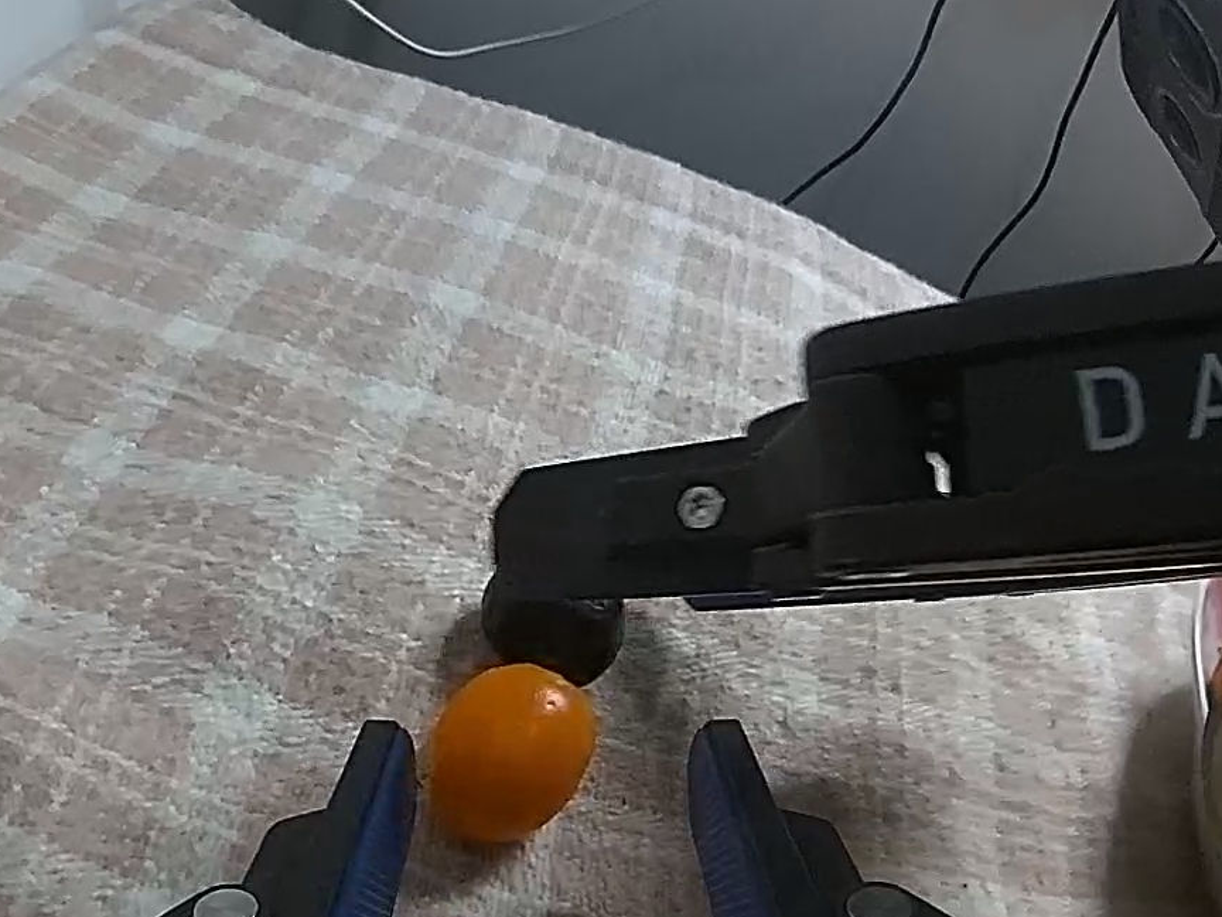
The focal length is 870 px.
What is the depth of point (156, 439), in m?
0.157
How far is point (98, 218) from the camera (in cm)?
19.0
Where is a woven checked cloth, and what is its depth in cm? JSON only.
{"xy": [31, 559], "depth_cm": 13.2}
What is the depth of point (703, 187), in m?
0.288
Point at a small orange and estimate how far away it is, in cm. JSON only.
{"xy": [511, 745], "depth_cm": 12.4}
